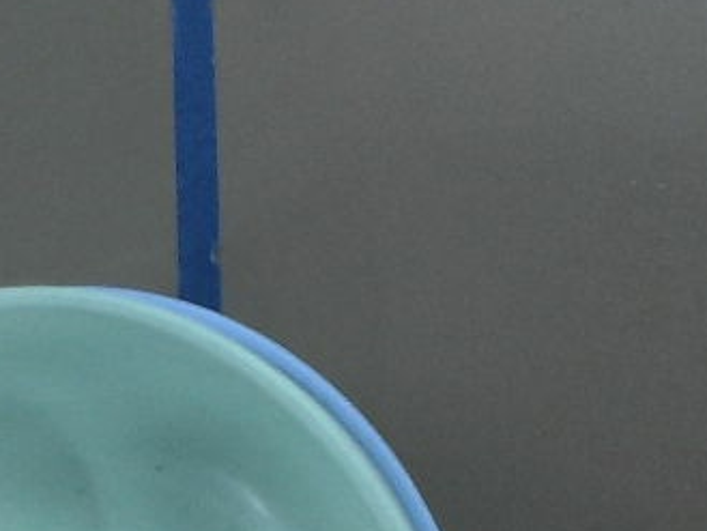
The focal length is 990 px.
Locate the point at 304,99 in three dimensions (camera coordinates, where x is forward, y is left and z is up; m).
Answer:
(0.225, 0.011, 0.038)

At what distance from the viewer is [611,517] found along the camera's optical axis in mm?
212

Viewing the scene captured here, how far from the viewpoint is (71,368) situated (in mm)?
194

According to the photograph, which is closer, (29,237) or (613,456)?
(613,456)

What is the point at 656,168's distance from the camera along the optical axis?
0.694ft

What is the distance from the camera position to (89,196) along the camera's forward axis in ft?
0.764

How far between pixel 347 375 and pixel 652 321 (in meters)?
0.067

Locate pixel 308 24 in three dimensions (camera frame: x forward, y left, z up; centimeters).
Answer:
(22.5, 1.0, 5.5)

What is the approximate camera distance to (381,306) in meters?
0.221

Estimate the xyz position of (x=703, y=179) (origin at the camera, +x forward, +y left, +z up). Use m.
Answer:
(0.210, -0.075, 0.018)

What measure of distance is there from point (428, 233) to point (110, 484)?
0.277 feet

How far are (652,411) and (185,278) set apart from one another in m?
0.107

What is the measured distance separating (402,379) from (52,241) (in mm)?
87

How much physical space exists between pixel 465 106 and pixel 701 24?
55 mm

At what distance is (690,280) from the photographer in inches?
8.26

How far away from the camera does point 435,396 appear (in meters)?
0.219

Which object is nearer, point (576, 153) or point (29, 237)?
point (576, 153)

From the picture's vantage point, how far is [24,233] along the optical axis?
235 millimetres

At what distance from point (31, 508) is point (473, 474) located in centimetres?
9.2

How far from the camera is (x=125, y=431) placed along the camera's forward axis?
0.204 m

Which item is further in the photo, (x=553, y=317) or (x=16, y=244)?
(x=16, y=244)
